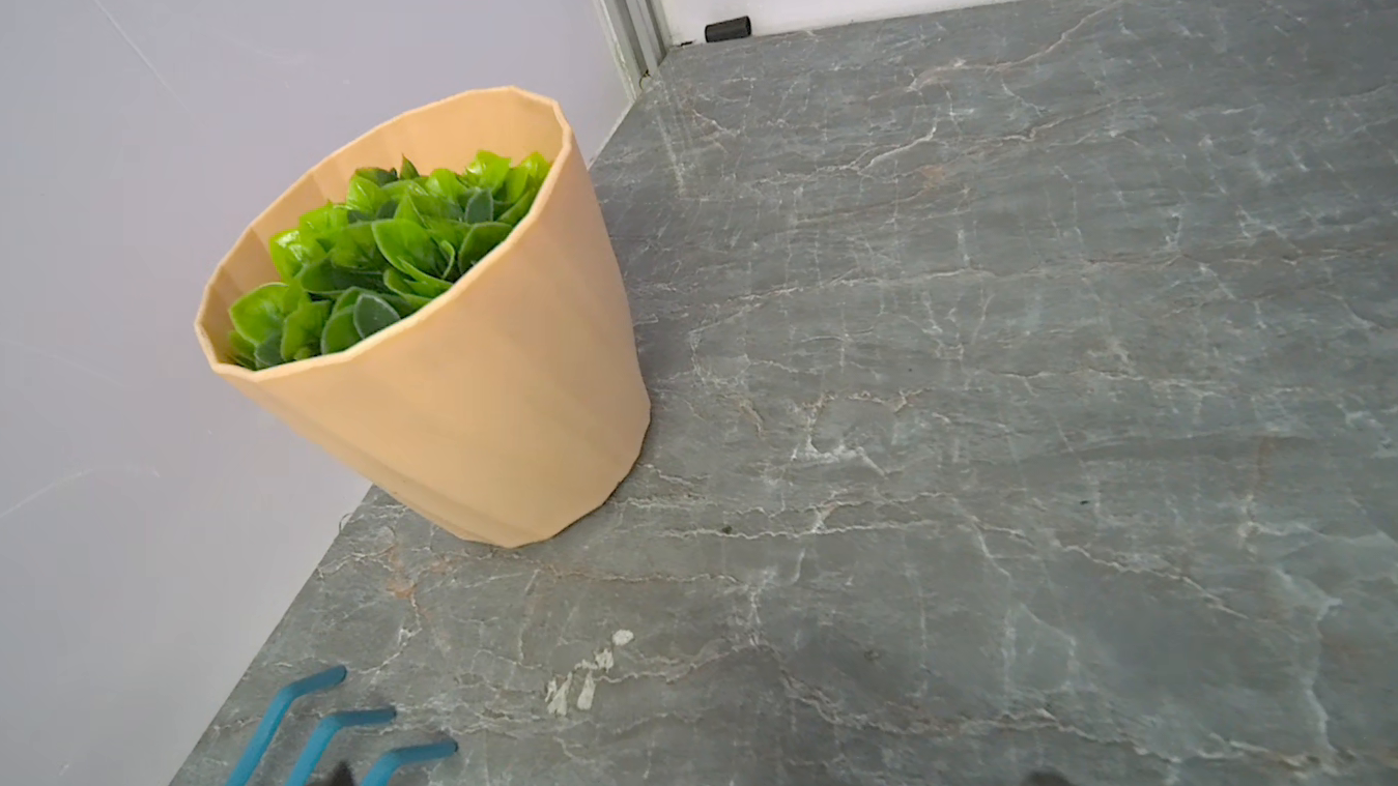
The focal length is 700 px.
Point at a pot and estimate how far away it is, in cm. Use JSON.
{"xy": [479, 396], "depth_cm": 21.1}
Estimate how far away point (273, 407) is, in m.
0.209
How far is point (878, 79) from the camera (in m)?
0.411
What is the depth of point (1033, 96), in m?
0.354
